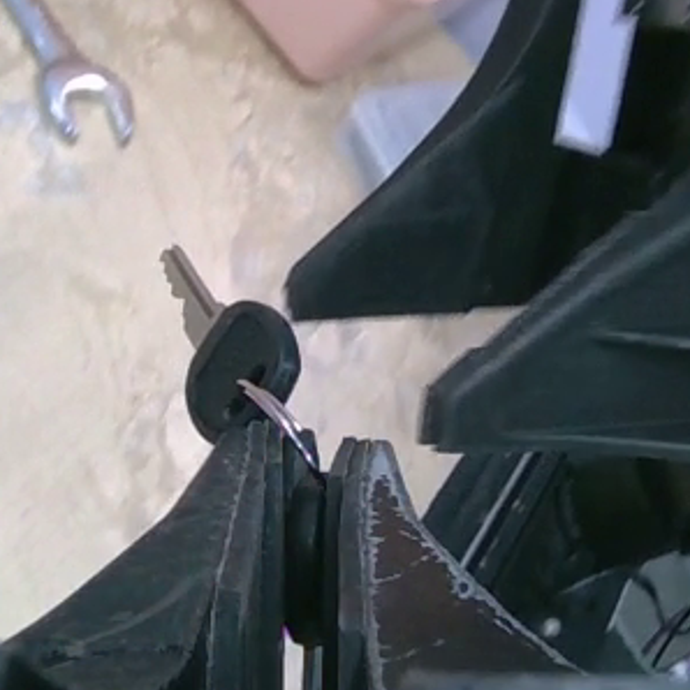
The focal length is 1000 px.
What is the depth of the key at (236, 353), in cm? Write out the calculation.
Physical size ~ 1.7 cm
Opposite edges: (193, 361), (298, 343)
Size in pixels = sqrt((298 - 193)**2 + (361 - 343)**2) = 107 px
Depth = focal length * physical size / size in pixels = 1000 * 1.7 / 107 = 15.9 cm
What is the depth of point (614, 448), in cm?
20.1
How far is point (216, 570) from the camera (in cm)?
9.0
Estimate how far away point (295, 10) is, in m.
0.577
